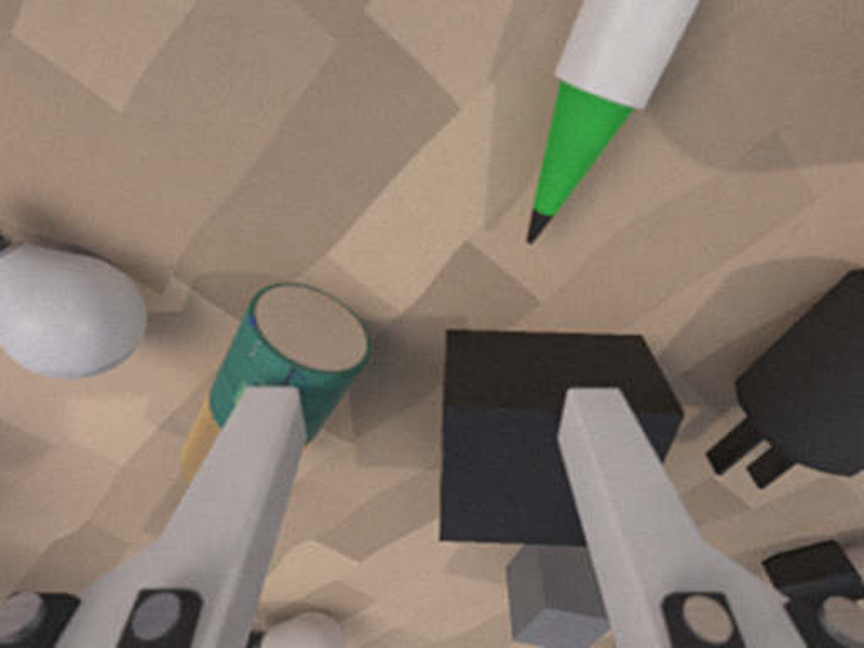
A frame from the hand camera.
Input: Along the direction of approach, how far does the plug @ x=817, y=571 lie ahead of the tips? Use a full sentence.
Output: The along-axis distance from the fingertips to the plug @ x=817, y=571 works out to 1.8 cm.
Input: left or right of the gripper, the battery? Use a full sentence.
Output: Relative to my fingers, the battery is on my left.
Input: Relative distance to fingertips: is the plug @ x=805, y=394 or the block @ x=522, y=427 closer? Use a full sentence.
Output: Of the plug @ x=805, y=394 and the block @ x=522, y=427, the one the claw is nearest to is the block.
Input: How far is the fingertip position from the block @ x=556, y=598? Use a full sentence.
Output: The distance from the fingertips to the block @ x=556, y=598 is 9.2 cm.
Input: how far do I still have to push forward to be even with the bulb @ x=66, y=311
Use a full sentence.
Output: Along the tool axis, the bulb @ x=66, y=311 sits beyond the tool tip by 0.9 cm.
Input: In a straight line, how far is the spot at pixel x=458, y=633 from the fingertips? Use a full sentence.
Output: From the end effector fingertips to the spot at pixel x=458, y=633 it is 16.2 cm.
